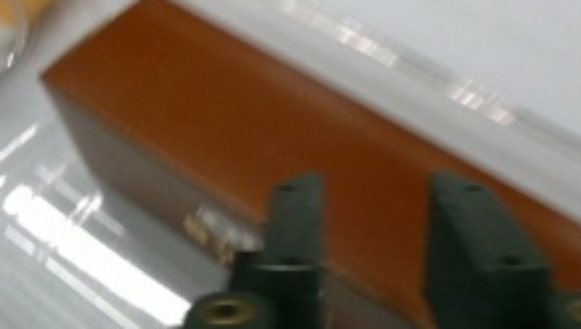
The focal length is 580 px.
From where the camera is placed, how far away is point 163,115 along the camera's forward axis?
0.16 metres

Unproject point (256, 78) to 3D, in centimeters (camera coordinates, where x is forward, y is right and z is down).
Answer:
(17.1, -1.0, -2.5)

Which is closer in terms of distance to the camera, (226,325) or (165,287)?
(226,325)

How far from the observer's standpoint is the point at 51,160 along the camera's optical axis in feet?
0.71

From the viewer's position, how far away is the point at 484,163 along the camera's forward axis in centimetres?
21.8

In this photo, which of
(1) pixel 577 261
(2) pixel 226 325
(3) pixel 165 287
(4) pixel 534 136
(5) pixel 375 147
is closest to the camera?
(2) pixel 226 325

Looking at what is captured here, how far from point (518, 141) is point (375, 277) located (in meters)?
0.13

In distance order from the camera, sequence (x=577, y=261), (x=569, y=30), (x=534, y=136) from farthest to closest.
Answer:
(x=569, y=30), (x=534, y=136), (x=577, y=261)

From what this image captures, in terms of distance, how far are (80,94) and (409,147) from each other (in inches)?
3.69

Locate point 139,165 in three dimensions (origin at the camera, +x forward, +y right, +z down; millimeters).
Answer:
(169, -43, 1)

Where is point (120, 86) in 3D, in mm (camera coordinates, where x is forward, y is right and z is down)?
(169, -48, -22)

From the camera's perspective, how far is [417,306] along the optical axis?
0.12 m

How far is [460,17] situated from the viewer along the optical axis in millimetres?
264

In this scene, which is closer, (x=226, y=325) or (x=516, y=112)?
(x=226, y=325)

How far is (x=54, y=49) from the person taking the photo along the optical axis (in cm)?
24.6

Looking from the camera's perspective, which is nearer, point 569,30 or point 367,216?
point 367,216

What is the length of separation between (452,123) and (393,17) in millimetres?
63

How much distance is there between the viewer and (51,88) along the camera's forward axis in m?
0.17

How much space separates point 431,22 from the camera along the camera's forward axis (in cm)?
26.2

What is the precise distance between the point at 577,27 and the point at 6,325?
262 millimetres

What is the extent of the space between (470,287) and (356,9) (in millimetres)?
210

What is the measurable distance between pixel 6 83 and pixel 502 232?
21.6cm

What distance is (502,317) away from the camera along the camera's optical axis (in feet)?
0.23
